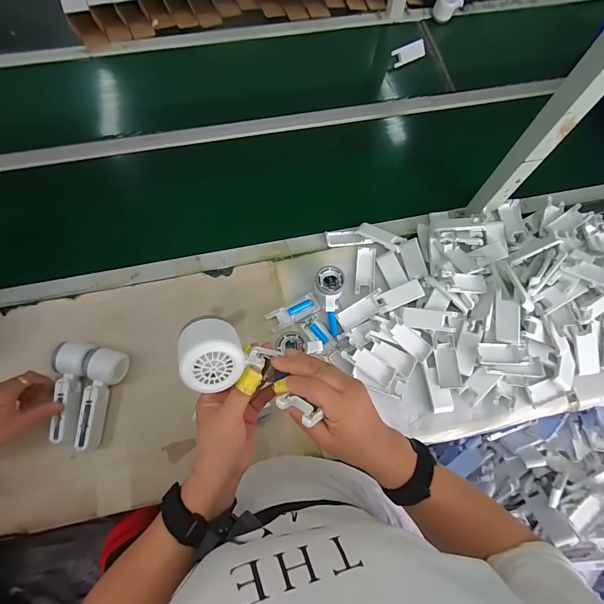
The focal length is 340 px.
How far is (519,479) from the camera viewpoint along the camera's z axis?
635mm

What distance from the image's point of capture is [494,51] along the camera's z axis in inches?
33.84

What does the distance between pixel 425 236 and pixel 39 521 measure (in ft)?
2.833

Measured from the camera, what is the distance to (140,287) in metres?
0.676

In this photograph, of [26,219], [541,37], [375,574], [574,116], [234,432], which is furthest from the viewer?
[26,219]

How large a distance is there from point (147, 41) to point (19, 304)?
73.7 centimetres

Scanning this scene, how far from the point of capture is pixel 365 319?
2.160 feet

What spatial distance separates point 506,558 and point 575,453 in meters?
0.476

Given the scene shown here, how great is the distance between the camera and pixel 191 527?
308 mm

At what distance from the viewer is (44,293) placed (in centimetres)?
67.1

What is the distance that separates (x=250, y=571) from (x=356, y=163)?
2.939 ft

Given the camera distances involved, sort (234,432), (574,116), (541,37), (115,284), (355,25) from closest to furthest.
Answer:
(234,432) → (574,116) → (115,284) → (541,37) → (355,25)

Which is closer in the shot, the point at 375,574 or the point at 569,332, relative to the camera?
the point at 375,574

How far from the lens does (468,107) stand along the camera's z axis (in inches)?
30.31

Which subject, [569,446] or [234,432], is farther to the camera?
[569,446]

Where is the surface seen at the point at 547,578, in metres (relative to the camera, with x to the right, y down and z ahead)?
(0.195, 0.219, 0.268)

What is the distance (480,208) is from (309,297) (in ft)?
1.287

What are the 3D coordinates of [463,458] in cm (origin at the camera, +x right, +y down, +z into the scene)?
(33.2, 32.2, 69.4)

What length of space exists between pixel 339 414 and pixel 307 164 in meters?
0.780

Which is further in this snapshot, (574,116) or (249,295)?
(249,295)

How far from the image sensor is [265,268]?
70.3 cm

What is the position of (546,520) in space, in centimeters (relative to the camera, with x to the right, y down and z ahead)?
(43.4, 38.8, 60.0)

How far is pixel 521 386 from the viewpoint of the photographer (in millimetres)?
606
